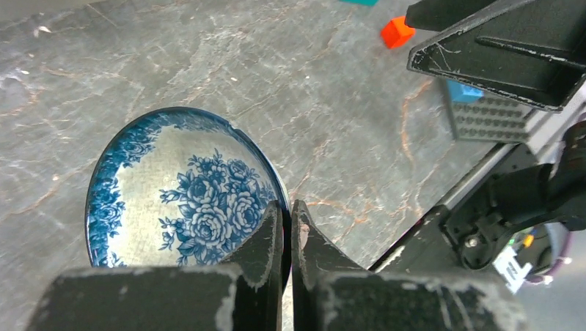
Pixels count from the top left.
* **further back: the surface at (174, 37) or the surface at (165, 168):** surface at (174, 37)
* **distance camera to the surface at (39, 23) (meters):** 0.261
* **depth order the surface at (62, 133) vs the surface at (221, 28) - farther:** surface at (221, 28)
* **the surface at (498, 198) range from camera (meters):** 0.357
